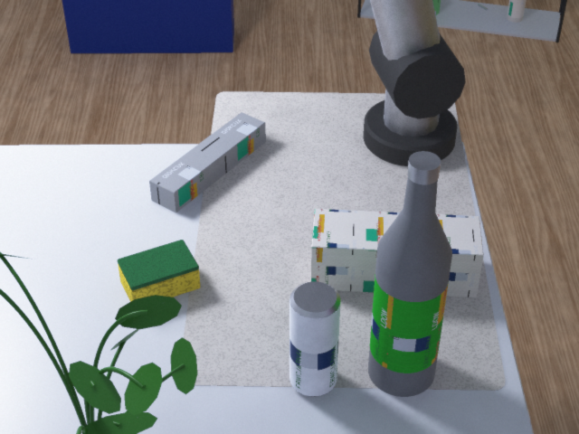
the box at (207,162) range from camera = 1.37 metres.
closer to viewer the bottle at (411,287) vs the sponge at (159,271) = The bottle.
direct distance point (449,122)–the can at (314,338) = 0.52 metres.
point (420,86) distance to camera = 1.34 metres.
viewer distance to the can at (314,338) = 1.04 metres.
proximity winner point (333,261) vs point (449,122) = Point (333,261).
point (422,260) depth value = 0.99 metres.
